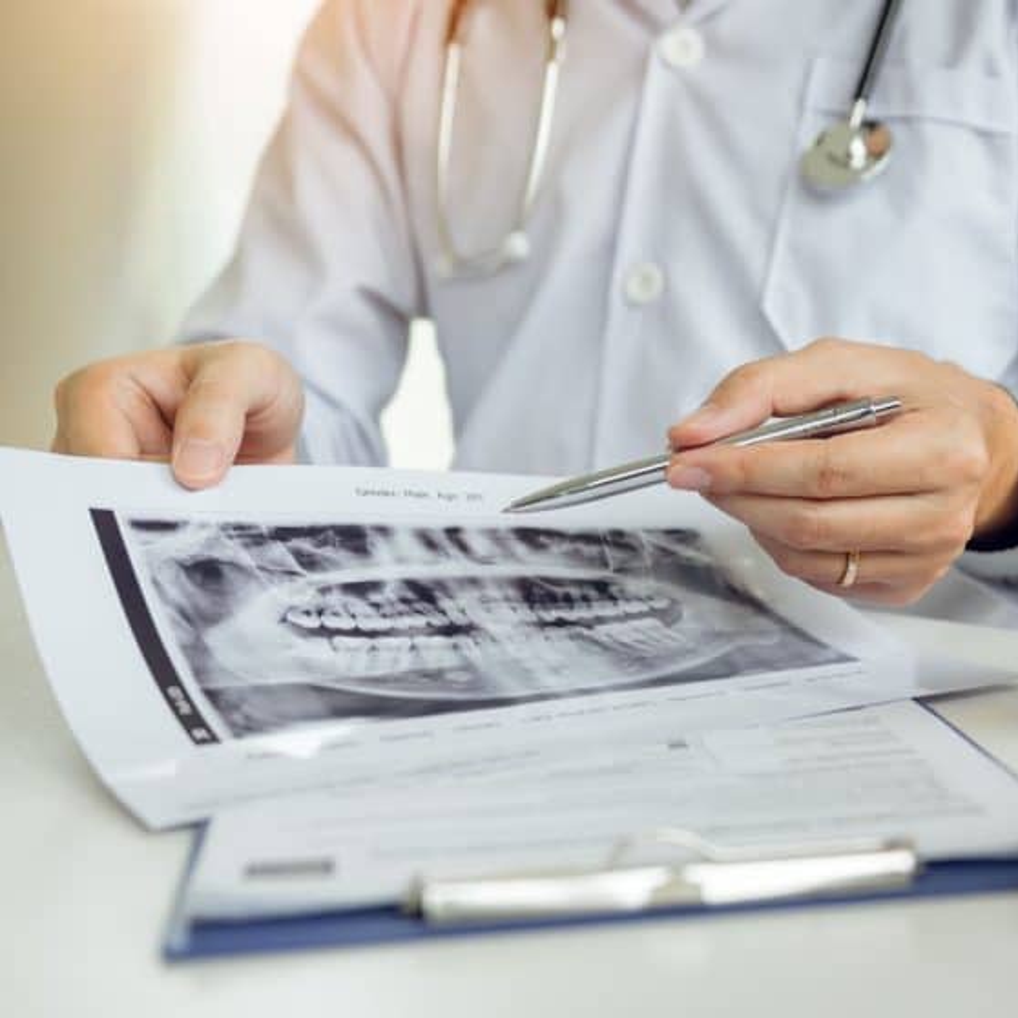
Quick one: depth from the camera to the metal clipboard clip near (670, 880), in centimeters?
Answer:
55.1 centimeters
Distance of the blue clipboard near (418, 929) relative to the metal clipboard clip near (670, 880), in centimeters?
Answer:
5.9 centimeters
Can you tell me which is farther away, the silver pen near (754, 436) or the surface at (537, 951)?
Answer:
The silver pen near (754, 436)
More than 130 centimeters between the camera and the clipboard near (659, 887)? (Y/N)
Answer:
N
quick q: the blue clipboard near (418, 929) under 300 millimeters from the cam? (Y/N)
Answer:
N
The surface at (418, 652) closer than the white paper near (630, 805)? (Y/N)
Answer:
N
